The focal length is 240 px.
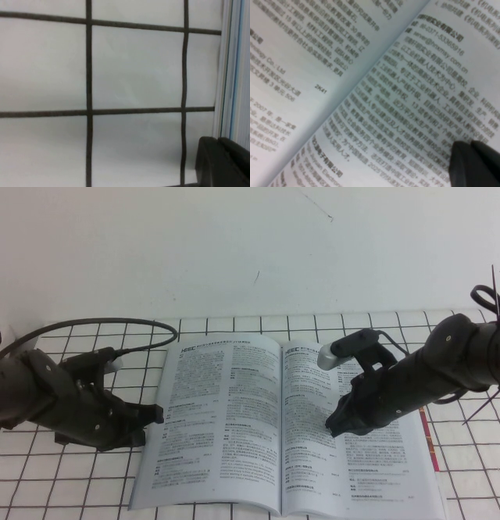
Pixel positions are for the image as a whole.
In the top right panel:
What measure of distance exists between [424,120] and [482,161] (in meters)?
0.035

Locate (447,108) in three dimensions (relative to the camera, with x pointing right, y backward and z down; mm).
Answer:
(37, -122, 5)

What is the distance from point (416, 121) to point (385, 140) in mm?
19

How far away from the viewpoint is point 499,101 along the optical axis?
12.1 cm

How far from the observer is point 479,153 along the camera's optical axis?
4.08 inches

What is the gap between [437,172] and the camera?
12.0cm

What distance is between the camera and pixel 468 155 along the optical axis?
10.1 cm

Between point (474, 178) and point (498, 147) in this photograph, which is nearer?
point (474, 178)

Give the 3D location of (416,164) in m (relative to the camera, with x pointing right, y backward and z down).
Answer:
(0.021, -0.121, 0.034)

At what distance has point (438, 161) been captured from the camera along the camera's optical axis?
12.0 centimetres

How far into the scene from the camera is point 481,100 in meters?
0.122

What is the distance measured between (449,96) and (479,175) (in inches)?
1.84

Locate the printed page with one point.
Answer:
[367,97]

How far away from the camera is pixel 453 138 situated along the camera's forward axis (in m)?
0.121

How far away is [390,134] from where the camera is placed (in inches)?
4.86

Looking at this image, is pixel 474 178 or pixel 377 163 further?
pixel 377 163

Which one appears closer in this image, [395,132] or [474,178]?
[474,178]

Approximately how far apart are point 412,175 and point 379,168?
1.7 centimetres
